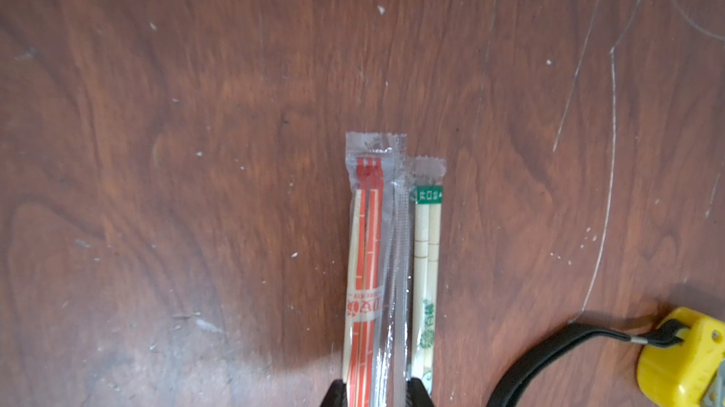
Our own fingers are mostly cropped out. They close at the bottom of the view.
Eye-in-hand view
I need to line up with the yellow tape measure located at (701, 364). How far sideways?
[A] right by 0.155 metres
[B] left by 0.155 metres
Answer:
A
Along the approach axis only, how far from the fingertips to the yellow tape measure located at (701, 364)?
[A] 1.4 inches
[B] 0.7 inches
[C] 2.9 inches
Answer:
A
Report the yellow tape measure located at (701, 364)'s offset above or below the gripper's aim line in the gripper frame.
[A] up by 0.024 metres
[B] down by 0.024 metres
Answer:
B
